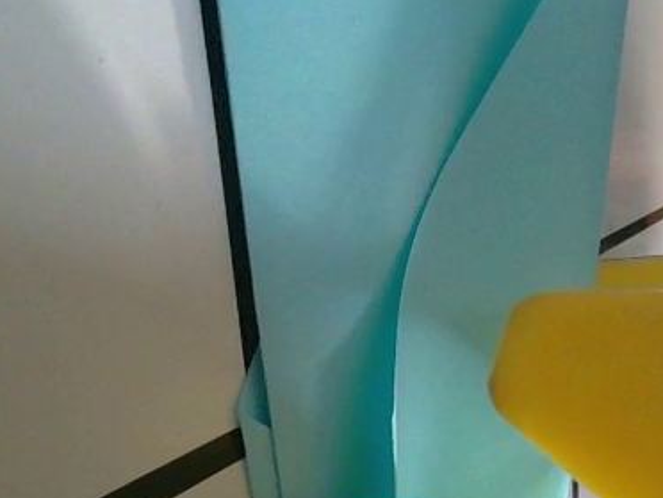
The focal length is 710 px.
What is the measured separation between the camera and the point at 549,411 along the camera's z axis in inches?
3.02

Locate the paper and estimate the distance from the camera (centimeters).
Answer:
(346, 175), 9.1 centimeters

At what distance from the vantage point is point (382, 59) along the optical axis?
9.4 centimetres

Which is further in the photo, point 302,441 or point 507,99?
point 507,99

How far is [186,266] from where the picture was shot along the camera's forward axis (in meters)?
0.07

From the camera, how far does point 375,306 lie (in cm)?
9.6

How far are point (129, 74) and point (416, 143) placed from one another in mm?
44

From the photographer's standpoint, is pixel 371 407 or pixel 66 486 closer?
pixel 66 486

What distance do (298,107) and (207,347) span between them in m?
0.03

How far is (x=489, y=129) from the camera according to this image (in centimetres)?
10.9

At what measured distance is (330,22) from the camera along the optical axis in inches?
3.43

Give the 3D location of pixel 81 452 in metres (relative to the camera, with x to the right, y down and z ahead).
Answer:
(-0.023, 0.019, 0.066)

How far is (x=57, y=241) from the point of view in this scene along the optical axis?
0.210 ft

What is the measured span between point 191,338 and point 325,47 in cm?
3.8

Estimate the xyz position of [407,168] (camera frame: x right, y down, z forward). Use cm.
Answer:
(1.1, -1.1, 9.9)

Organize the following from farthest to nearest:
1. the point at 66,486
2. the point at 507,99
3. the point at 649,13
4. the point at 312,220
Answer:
the point at 649,13, the point at 507,99, the point at 312,220, the point at 66,486

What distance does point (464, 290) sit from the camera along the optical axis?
4.28 inches

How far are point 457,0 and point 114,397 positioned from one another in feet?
0.24
